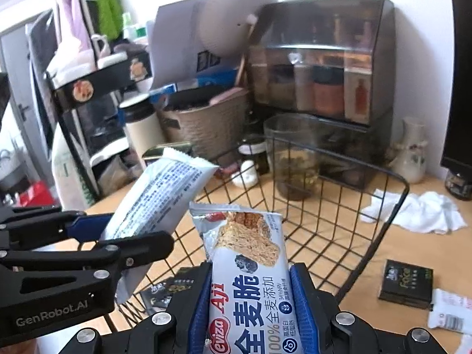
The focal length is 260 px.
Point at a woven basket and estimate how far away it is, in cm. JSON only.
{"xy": [213, 129], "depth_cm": 47.8}
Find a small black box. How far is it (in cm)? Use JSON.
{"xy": [405, 283], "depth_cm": 24.6}
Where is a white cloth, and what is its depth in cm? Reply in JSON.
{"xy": [431, 212], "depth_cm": 32.1}
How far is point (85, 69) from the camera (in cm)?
40.2
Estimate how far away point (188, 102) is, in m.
0.449
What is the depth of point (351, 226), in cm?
38.2
